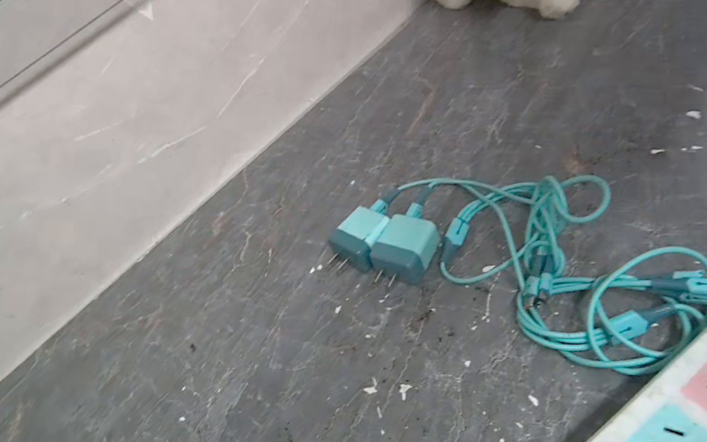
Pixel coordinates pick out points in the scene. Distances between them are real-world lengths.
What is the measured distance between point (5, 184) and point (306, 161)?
0.33 meters

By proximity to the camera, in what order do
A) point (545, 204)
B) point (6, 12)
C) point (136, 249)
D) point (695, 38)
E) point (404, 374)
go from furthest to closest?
point (136, 249) → point (695, 38) → point (6, 12) → point (545, 204) → point (404, 374)

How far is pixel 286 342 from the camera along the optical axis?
1.345 feet

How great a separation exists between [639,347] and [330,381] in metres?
0.20

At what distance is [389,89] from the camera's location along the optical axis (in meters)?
0.62

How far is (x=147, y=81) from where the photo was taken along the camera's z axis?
0.53 m

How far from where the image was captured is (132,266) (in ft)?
1.81

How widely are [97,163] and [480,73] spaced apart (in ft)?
1.46

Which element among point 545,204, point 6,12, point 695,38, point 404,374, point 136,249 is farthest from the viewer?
point 136,249

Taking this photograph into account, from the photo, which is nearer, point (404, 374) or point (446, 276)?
point (404, 374)

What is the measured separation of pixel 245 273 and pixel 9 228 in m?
0.26

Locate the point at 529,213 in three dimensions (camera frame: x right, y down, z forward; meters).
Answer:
(0.139, -0.006, 0.424)

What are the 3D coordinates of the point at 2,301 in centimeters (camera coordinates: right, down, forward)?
(-39.1, 8.3, 49.7)

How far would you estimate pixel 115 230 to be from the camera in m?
0.56

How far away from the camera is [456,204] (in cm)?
45.6

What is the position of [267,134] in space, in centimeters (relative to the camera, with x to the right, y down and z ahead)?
(-12.1, -11.0, 65.7)

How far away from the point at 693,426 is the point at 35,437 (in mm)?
496

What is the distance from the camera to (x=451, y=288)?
0.40 m

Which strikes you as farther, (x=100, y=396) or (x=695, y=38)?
(x=695, y=38)

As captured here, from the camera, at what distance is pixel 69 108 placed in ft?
1.59

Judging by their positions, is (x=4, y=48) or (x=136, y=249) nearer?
(x=4, y=48)

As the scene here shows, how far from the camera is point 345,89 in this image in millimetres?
658

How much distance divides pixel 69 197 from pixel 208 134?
0.590 ft
